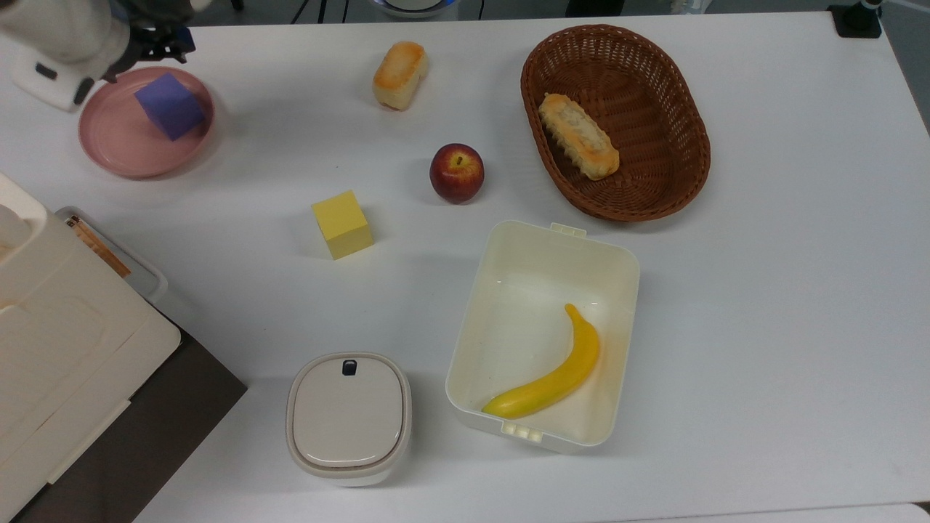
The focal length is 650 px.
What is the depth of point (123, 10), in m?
0.67
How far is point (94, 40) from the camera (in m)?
0.62
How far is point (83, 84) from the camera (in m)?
0.66
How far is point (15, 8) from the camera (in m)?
0.51
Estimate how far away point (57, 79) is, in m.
0.65
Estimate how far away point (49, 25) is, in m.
0.55
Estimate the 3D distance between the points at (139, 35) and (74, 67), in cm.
10.5
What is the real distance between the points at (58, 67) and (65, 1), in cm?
11.4
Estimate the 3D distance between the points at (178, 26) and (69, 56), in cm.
17.3
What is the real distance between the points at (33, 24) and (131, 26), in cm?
17.5
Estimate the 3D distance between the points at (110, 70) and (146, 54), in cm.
6.3
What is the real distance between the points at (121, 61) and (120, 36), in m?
0.05
